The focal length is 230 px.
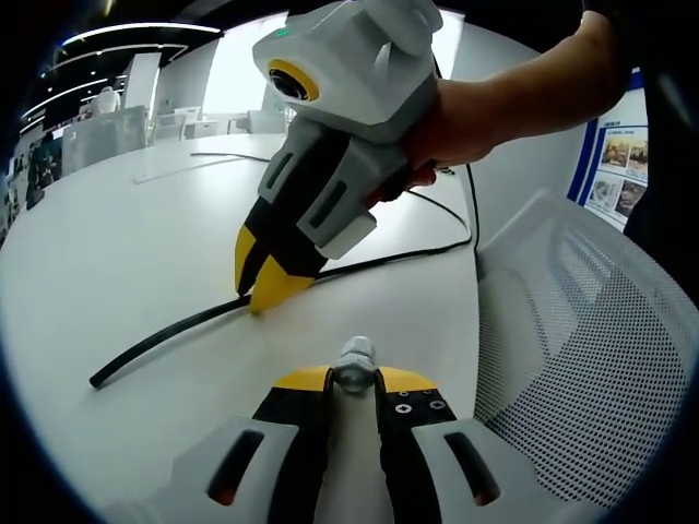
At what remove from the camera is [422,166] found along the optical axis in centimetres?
13.5

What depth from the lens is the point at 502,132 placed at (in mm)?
113

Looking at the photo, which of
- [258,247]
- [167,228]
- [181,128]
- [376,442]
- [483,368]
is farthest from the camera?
[181,128]

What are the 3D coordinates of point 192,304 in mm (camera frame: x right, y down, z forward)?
(-118, 28, 139)

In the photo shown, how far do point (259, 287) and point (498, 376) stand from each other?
7.94 inches

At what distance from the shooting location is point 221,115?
3037 millimetres

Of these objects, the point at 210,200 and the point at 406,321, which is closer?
the point at 406,321

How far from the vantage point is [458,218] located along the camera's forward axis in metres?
0.50

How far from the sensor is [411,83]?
0.07m

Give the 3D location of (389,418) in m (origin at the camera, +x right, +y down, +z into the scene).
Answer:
(0.012, 0.053, 0.067)

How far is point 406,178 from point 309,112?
0.07 metres

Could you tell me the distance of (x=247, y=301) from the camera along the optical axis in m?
0.15

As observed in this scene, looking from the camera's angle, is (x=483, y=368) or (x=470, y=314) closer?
(x=483, y=368)

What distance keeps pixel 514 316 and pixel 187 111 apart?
3987 mm

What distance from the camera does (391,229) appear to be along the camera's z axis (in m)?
0.33

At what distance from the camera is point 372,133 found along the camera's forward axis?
9.4cm

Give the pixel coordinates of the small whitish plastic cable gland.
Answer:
(355, 354)

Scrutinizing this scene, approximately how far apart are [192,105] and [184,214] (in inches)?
219.56
